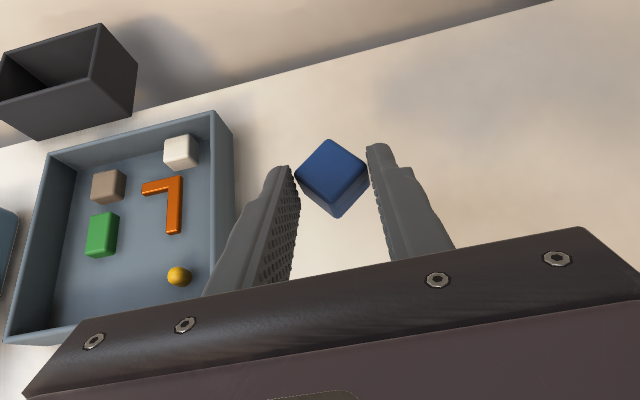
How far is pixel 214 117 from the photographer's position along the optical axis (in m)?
0.315

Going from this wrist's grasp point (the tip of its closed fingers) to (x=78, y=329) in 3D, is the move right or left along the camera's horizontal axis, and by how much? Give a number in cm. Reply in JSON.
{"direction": "left", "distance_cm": 6.0}

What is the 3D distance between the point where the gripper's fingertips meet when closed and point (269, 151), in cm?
16.3

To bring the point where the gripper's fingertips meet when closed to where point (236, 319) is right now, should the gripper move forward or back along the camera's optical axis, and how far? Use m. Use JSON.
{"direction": "back", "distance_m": 0.114}

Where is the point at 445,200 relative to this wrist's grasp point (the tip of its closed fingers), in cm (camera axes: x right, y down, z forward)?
(9.1, 1.2, 9.6)

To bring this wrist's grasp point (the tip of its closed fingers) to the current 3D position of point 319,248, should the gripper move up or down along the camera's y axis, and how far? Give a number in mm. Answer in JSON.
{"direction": "down", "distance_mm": 50}

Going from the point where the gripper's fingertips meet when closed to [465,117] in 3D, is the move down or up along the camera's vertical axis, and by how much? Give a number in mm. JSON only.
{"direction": "up", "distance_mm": 58}

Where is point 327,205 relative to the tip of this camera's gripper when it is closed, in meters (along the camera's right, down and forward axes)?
(-0.003, 0.015, -0.009)

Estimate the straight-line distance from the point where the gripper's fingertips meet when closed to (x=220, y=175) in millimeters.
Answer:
144

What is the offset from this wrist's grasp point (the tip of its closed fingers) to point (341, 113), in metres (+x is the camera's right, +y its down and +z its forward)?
(0.014, -0.068, 0.151)

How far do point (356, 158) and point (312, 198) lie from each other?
32 mm

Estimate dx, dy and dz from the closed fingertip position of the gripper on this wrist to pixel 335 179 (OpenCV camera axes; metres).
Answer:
(0.001, 0.002, -0.010)

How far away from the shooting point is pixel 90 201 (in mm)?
347

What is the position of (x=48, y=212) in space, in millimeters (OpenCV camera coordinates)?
(-242, 11, 324)

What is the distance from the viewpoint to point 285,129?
343mm

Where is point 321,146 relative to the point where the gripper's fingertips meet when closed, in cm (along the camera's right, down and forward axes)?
(-0.5, -1.5, 0.0)

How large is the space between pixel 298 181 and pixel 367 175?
3.5cm

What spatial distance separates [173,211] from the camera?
314 mm

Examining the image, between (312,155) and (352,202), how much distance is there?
32 millimetres

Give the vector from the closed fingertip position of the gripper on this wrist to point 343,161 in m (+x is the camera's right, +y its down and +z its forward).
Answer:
(0.005, -0.007, -0.007)
